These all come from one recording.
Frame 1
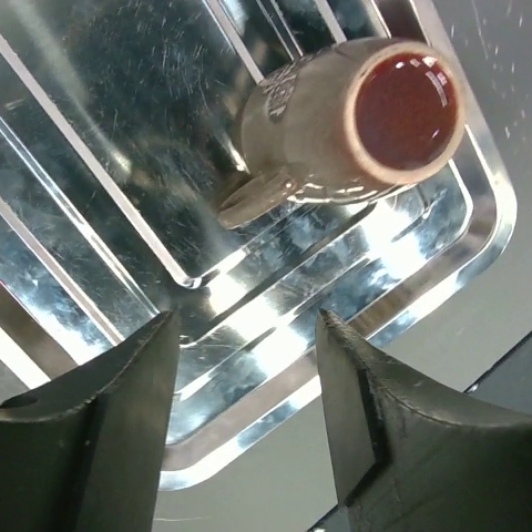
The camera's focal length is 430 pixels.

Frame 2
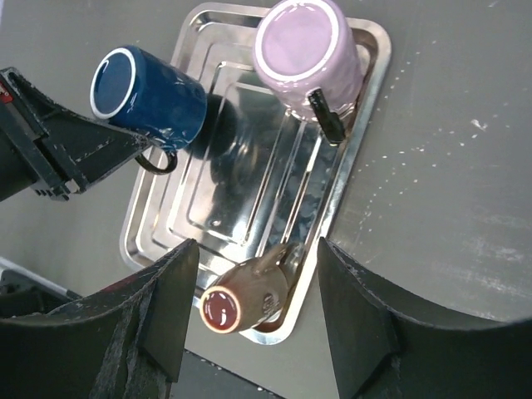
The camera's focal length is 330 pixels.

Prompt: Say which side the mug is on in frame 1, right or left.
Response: right

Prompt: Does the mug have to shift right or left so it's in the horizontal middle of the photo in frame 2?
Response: right

